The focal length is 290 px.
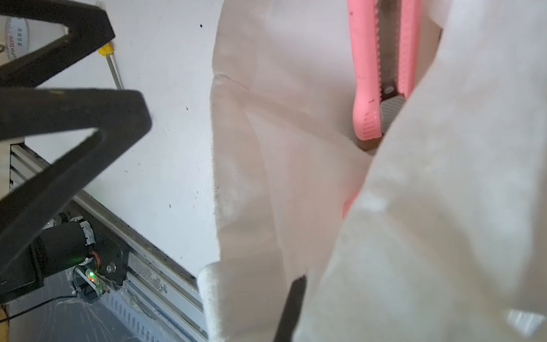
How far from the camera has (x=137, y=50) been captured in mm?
377

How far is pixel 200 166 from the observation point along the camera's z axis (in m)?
0.346

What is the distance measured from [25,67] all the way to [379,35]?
17.8 cm

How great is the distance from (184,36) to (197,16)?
0.093 feet

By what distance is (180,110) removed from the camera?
351 mm

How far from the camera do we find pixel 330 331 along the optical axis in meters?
0.076

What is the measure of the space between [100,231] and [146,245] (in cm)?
8.4

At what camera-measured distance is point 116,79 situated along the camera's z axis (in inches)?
16.03

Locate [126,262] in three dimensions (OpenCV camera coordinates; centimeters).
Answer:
(-21.2, 12.0, 46.6)

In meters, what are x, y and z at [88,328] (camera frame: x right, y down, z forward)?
(-0.303, 0.238, 0.549)

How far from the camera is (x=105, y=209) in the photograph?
0.484m

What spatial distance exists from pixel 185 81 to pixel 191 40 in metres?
0.043

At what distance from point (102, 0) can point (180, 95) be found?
0.195m

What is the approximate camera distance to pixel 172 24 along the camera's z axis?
0.336 meters

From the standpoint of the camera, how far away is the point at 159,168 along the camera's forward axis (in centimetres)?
39.0

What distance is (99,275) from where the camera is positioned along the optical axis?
19.17 inches

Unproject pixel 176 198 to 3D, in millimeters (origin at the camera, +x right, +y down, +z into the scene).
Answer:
(-119, 29, 382)
